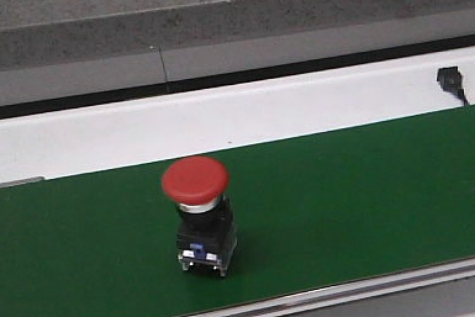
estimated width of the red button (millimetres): 38
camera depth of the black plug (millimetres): 622
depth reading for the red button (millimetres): 343
